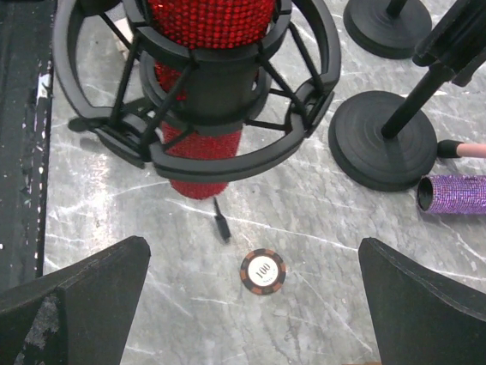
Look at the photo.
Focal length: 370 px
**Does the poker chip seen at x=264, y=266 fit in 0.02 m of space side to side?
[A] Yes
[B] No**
[B] No

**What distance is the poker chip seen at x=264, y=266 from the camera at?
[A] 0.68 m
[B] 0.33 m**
[B] 0.33 m

